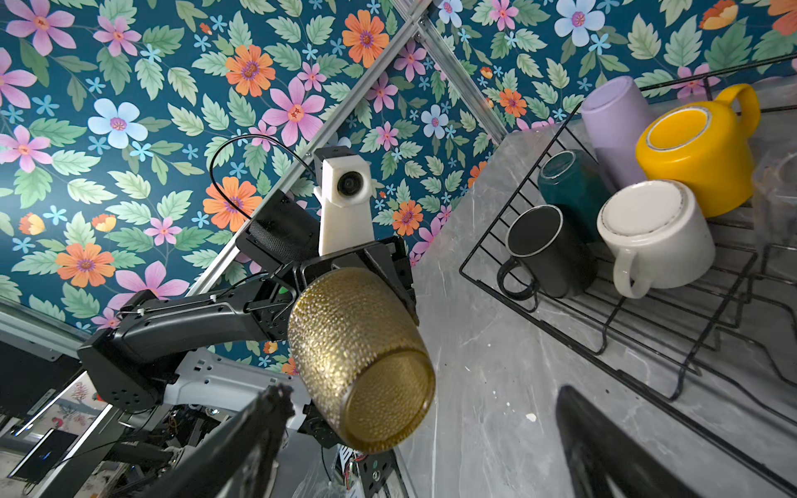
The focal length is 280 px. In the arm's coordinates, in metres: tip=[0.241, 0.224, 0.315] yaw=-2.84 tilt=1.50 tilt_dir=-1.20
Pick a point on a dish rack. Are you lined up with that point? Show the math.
Dish rack: pixel (604, 323)
Spot straight below the gripper: below the picture
Gap right in the picture ≈ 0.054 m
Gap up in the picture ≈ 0.179 m
Picture right, in the arm's axes = (cos(yaw), sin(yaw)) = (cos(-2.84), sin(-2.84)) = (-0.955, -0.297)
Picture up, in the arm's axes = (-sin(yaw), cos(yaw)) = (0.297, -0.955)
Move = gap right * picture right + gap up * picture up = 0.054 * (-0.955, -0.297) + 0.179 * (0.297, -0.955) = (0.002, -0.187) m
New position = tip + move = (0.241, 0.224) + (0.002, -0.187) = (0.243, 0.037) m
Distance to move = sqrt(0.002^2 + (-0.187)^2) = 0.187 m
Lined up (within 0.02 m)? 0.187 >= 0.02, so no
